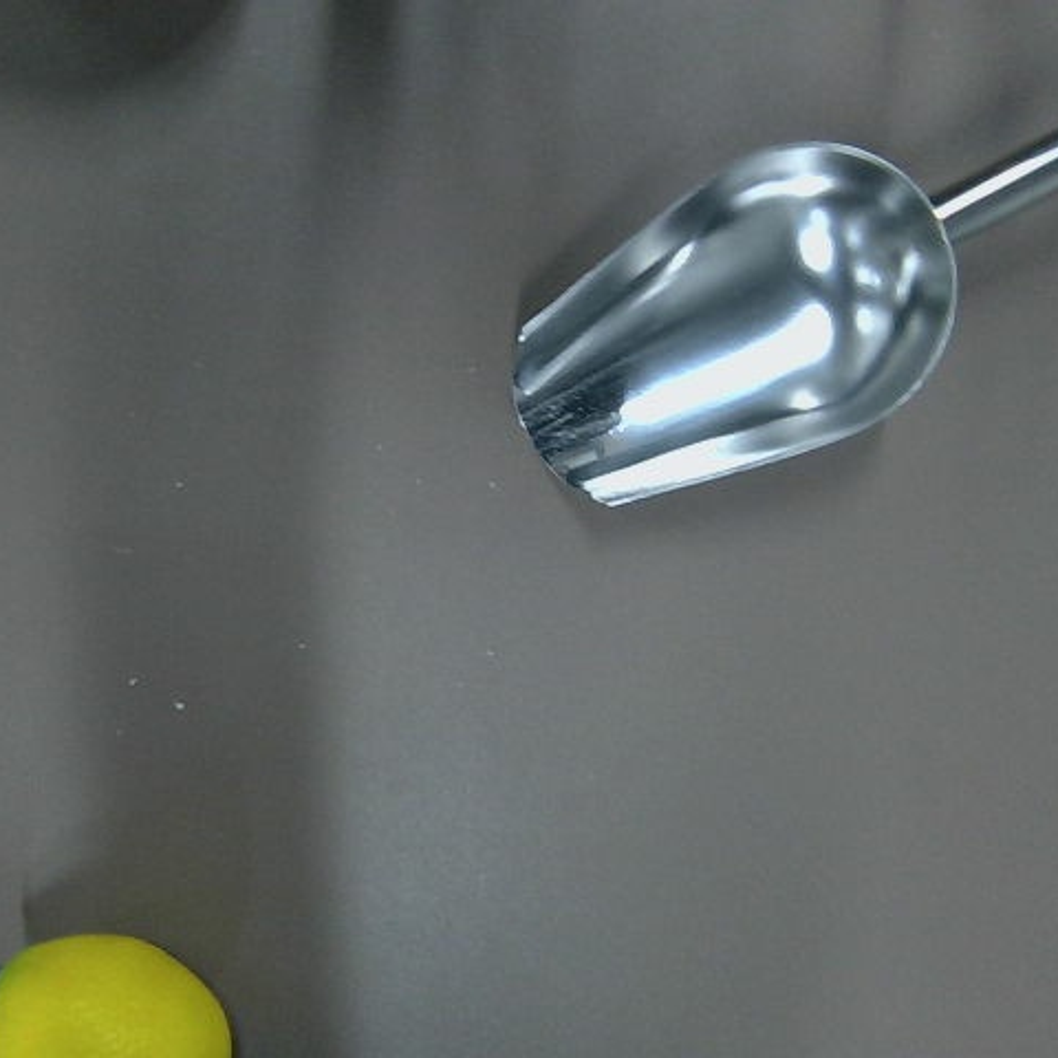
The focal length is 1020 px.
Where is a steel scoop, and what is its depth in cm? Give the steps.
Location: (774, 314)
Opposite edges: (776, 147), (930, 368)
Size in the image = √((930 − 776)² + (368 − 147)²) = 269 px
Physical size ≈ 8.7 cm
Depth = focal length × physical size ÷ size in the image = 1020 × 8.7 ÷ 269 = 33.0 cm
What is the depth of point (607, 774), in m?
0.383
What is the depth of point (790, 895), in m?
0.389
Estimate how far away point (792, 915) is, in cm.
39.0
